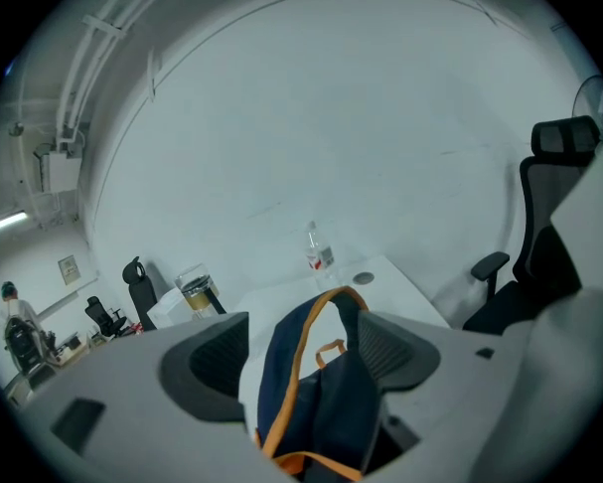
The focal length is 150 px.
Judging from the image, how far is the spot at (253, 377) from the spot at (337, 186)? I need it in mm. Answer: approx. 575 millimetres
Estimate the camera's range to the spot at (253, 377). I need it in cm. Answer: approx. 23.1 centimetres
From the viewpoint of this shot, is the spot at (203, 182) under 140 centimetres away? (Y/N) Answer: Y
